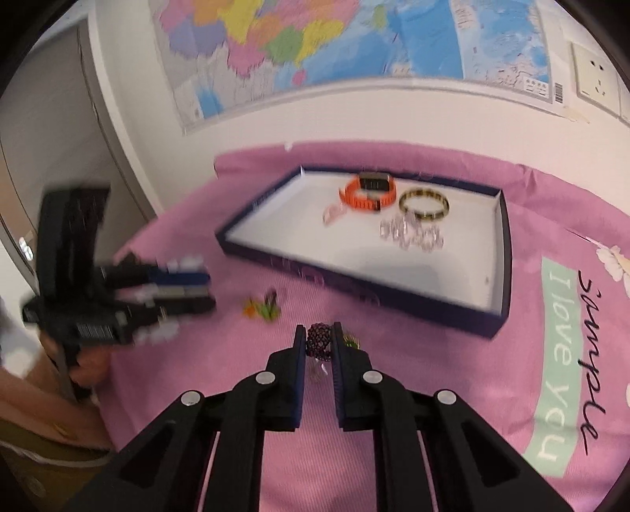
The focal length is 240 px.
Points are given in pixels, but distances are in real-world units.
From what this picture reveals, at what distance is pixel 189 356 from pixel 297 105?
1.462 feet

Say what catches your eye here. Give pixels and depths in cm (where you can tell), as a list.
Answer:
- navy tray (506,252): 16.0 cm
- tortoiseshell bangle (424,204)
- orange watch (368,192)
- clear bead bracelet (412,236)
- dark purple beaded bracelet (318,341)
- small green-and-orange charm (263,308): 20.3 cm

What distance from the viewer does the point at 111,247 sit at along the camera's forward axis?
1040mm

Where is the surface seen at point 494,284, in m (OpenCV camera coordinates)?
(0.155, 0.010, 0.168)

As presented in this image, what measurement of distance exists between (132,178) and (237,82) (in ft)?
3.659

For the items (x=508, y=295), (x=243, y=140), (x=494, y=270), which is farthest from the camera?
(x=243, y=140)

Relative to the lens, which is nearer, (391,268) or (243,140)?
(391,268)

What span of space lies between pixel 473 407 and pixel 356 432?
0.076m

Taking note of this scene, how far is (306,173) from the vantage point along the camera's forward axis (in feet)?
1.190

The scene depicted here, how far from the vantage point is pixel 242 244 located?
0.789 ft

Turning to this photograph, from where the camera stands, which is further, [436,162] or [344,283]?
[436,162]

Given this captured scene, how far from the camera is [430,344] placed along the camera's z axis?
15.2cm

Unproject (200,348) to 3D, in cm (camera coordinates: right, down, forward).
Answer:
(-10.5, 6.9, 19.4)

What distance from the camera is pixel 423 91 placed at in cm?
25.0

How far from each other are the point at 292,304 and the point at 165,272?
0.402 feet

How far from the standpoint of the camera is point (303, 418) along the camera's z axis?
13.7 centimetres

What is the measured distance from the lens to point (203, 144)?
2.019ft

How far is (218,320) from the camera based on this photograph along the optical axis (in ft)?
0.699
